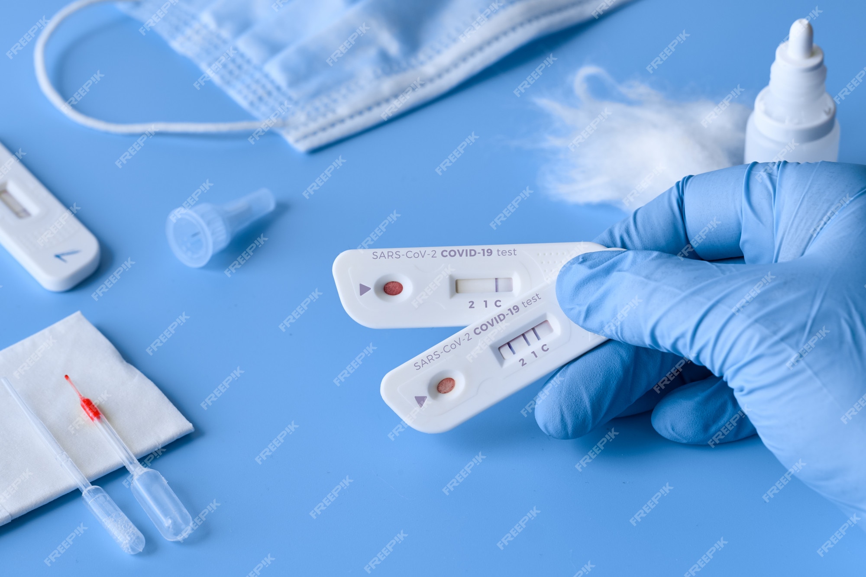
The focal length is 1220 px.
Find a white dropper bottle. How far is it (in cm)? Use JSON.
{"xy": [795, 107], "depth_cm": 33.2}
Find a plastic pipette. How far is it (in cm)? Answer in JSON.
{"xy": [143, 479], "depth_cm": 32.1}
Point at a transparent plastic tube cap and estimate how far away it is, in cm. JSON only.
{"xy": [213, 225], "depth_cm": 36.0}
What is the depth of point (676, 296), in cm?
29.8
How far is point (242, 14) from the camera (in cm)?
42.6
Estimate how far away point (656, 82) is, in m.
0.40
